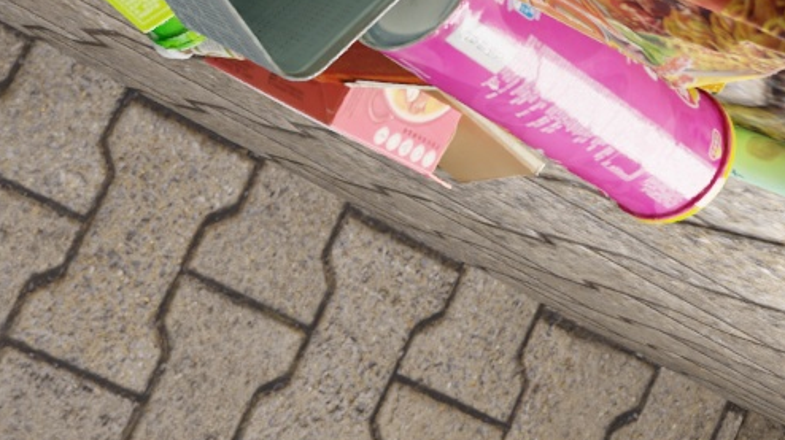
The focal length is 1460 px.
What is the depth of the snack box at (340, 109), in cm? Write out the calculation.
Opposite edges: (206, 57), (437, 169)
Real span ≈ 15.1 cm
Span in pixels = √((437 - 206)² + (169 - 57)²) = 257 px
Depth = focal length · real span / span in pixels = 1460 · 15.1 / 257 = 85.8 cm
